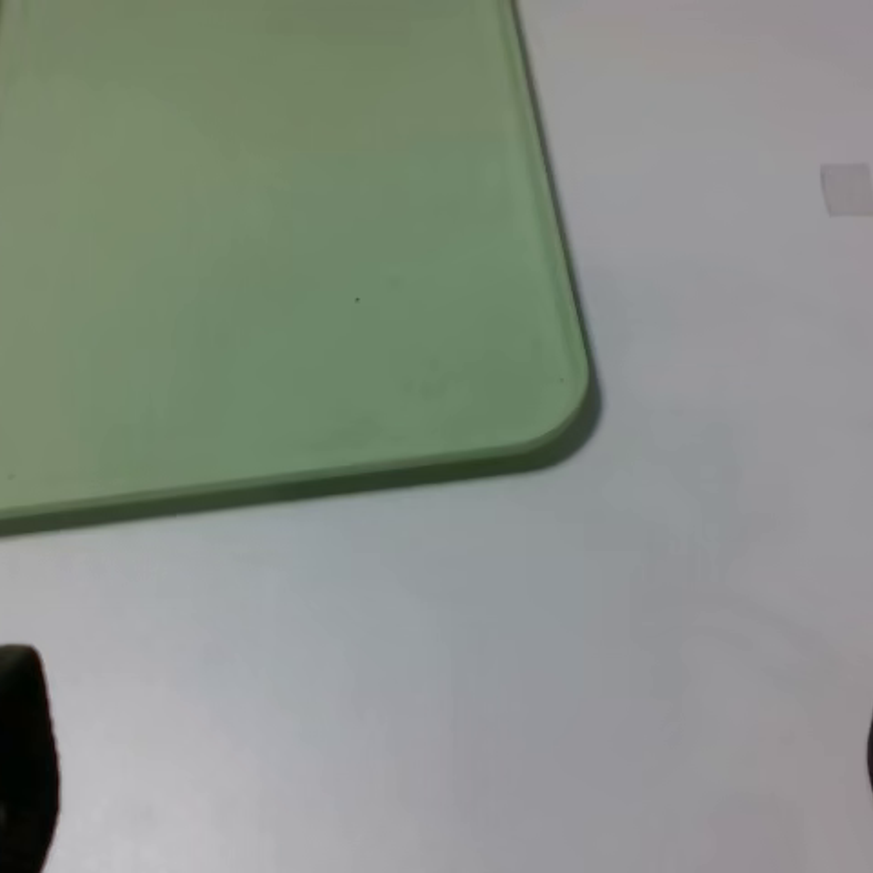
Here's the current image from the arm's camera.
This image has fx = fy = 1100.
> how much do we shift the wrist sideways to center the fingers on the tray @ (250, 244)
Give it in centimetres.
The sideways correction needed to align the end effector with the tray @ (250, 244) is 7.1 centimetres to the left.
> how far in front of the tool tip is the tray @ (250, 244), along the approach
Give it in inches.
The along-axis distance from the fingertips to the tray @ (250, 244) works out to 13.7 inches.
